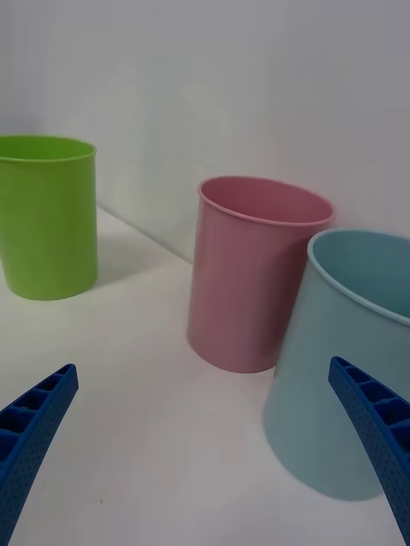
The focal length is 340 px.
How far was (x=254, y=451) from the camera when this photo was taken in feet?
1.170

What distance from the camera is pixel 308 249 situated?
0.284 metres

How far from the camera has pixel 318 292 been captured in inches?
10.35

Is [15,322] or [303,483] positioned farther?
[15,322]

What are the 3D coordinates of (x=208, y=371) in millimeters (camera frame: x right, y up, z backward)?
(10, -127, -445)

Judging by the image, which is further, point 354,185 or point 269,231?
point 354,185

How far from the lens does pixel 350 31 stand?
1.239 ft

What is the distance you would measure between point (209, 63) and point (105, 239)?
15.56 inches

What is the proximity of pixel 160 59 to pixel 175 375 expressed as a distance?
20.54 inches

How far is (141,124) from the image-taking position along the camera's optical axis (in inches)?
25.78

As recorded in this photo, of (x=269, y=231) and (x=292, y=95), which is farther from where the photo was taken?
(x=292, y=95)

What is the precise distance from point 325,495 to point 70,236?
1.475 ft

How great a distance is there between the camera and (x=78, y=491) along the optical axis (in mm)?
304

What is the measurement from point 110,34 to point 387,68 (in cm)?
51.7

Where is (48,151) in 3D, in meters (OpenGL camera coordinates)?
(-0.246, 0.200, -0.535)

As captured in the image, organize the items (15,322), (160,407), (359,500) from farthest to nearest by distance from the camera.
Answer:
1. (15,322)
2. (160,407)
3. (359,500)

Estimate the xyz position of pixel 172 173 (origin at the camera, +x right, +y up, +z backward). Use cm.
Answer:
(-5.6, 19.5, -64.2)

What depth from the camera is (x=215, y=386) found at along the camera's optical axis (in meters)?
0.426

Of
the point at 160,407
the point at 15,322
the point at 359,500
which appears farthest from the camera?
the point at 15,322

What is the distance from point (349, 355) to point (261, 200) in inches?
11.17

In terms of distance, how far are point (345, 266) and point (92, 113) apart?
664 mm

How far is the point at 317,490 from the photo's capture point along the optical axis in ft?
1.076

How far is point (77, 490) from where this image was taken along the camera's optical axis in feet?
0.996
